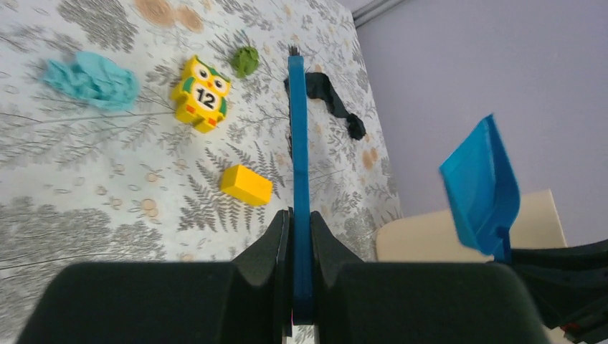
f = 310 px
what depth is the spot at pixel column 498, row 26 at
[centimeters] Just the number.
61
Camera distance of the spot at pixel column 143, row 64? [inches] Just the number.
11
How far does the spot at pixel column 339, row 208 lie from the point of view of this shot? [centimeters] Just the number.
49
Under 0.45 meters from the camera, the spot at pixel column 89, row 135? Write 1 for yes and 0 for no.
1
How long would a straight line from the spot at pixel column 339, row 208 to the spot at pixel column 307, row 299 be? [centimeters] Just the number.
40
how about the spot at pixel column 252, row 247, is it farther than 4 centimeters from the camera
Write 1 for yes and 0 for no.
1
